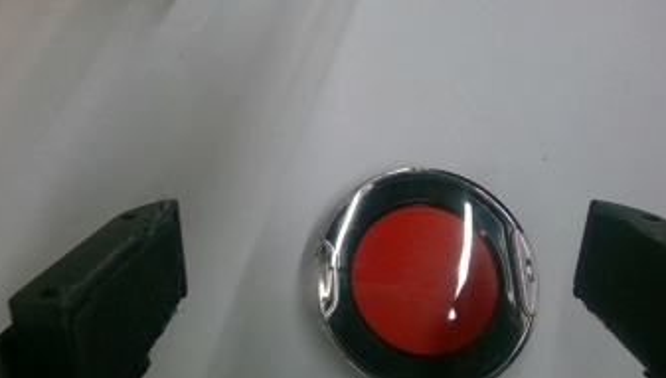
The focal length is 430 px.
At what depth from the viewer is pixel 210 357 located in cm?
12.0

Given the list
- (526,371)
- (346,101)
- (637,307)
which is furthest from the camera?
(346,101)

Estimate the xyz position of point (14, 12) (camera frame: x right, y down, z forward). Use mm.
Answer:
(-114, -63, 156)

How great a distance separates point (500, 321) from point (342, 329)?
0.141 ft

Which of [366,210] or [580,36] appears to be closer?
[366,210]

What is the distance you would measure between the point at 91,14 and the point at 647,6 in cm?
21.0

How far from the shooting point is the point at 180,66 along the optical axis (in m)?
0.150

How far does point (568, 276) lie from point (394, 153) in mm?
65

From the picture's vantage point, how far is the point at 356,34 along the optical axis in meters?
0.156

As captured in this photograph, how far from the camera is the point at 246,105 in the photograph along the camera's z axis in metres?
0.146

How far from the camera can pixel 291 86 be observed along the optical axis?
0.487ft

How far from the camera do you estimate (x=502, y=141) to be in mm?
143

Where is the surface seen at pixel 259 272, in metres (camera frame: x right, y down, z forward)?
(-0.022, 0.025, 0.128)

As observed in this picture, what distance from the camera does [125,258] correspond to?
74mm

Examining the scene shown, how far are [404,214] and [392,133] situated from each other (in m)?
0.032

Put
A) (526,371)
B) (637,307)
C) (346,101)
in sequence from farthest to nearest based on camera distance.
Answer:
(346,101) > (526,371) > (637,307)

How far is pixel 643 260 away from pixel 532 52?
0.106 metres

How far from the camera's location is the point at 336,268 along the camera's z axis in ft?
0.393

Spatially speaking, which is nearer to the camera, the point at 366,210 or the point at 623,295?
the point at 623,295

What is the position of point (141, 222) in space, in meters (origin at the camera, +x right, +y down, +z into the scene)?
(-0.037, 0.006, 0.083)

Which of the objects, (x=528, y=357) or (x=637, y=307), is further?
(x=528, y=357)

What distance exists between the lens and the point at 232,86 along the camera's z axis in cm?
14.8

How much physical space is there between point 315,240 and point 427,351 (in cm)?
4.5
